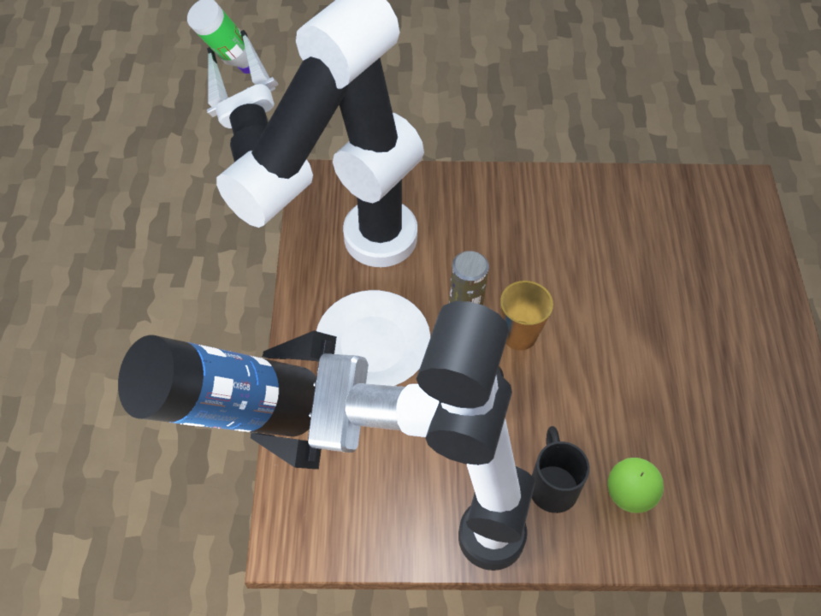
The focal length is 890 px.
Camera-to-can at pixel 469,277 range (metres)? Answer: 1.27 m
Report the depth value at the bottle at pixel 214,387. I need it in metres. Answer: 0.95 m
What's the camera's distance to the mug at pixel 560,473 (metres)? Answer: 1.25 m
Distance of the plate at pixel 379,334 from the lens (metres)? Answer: 1.37 m
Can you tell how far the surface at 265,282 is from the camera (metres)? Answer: 2.23 m
